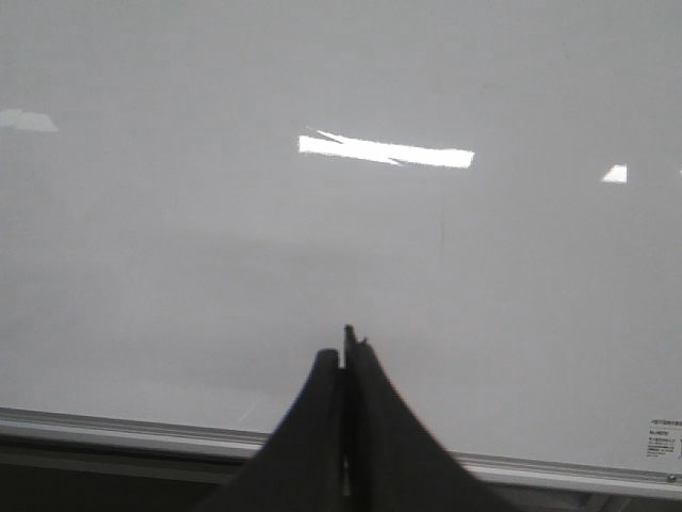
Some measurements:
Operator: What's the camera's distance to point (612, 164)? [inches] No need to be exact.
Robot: 13 in
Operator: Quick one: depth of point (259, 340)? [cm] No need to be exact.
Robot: 35 cm
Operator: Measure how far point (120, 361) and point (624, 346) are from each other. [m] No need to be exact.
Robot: 0.34 m
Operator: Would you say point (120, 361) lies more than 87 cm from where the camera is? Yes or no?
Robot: no
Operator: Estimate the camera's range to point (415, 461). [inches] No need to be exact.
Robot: 3 in
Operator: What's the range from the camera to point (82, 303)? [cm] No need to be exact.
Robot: 35 cm
